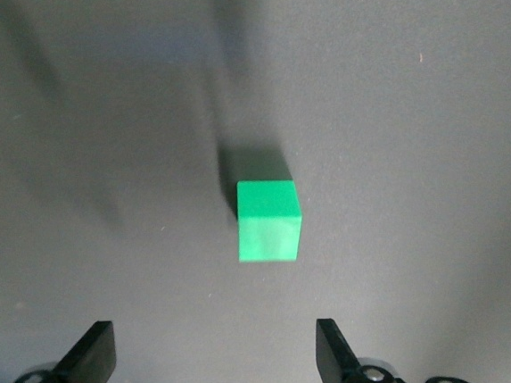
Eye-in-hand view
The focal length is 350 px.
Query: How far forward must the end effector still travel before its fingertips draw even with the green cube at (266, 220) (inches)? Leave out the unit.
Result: 1.3
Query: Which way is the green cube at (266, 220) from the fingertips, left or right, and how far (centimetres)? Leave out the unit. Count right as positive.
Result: +2.6
